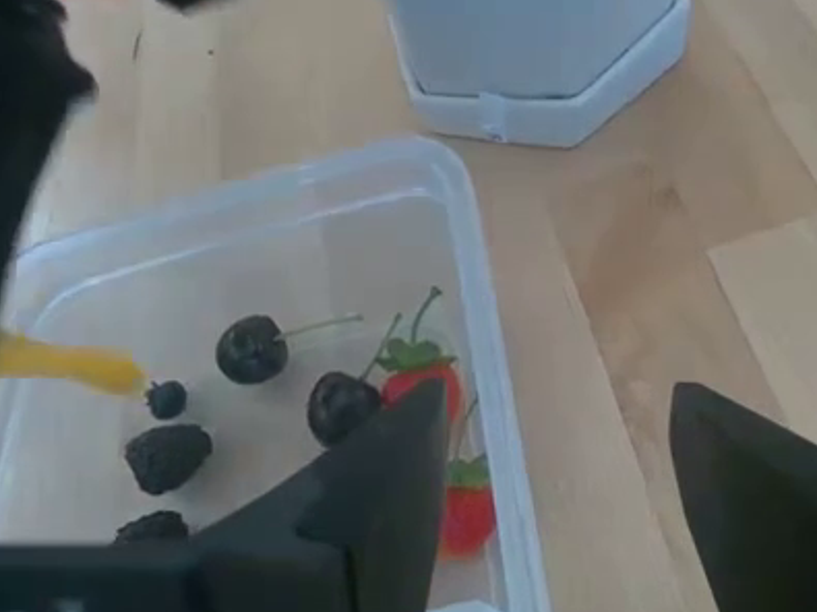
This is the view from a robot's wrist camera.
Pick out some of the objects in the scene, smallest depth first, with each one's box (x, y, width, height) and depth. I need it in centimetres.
red strawberry: [438, 455, 58, 105], 19.7 cm
blueberry: [306, 372, 77, 75], 21.6 cm
blueberry: [112, 511, 78, 33], 21.8 cm
blueberry: [124, 424, 89, 72], 22.7 cm
blueberry: [215, 314, 75, 71], 23.8 cm
blueberry: [145, 380, 43, 40], 24.8 cm

